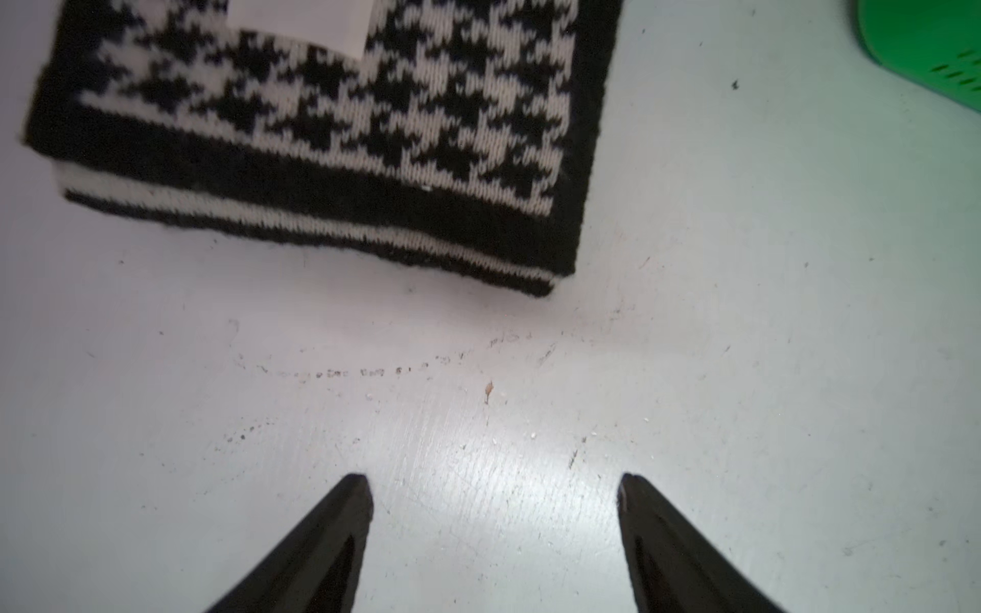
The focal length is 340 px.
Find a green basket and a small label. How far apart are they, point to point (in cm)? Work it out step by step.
Green basket: pixel (894, 24), depth ≈ 15.8 cm
Small label: pixel (332, 24), depth ≈ 12.3 cm
Gap across the image ≈ 24.5 cm
Depth gap = 15.8 - 12.3 = 3.5 cm
Straight-line distance = √(gap across the image² + depth gap²) = √(24.5² + 3.5²) = 24.7 cm
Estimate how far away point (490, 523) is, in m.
0.181
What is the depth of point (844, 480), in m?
0.188
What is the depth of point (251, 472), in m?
0.175
